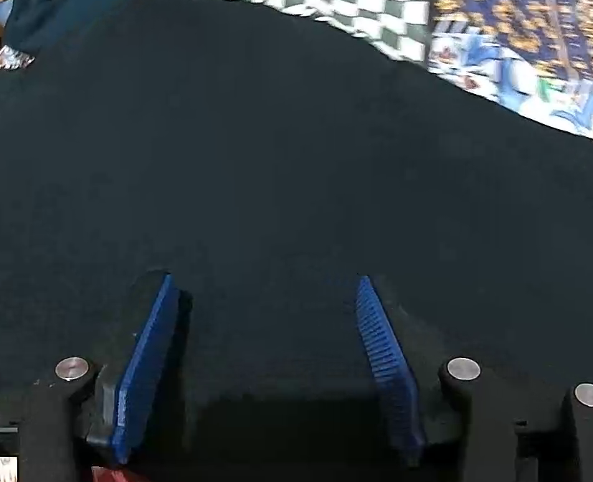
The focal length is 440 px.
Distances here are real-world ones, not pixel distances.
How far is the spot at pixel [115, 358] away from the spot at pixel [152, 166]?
about 109 mm

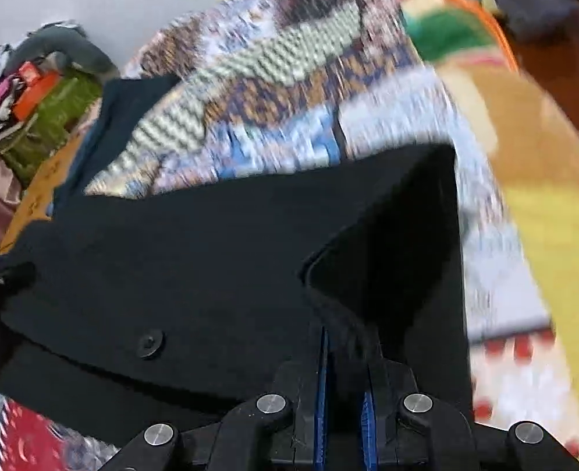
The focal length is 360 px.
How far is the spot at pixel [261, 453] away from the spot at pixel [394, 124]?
about 262 mm

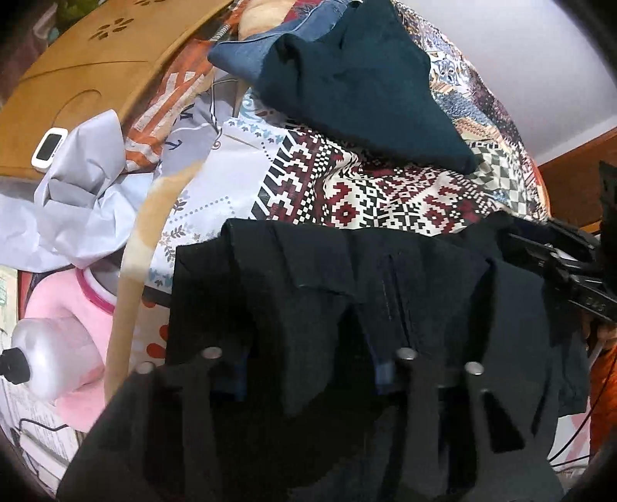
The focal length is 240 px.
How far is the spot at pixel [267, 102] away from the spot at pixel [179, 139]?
about 98 mm

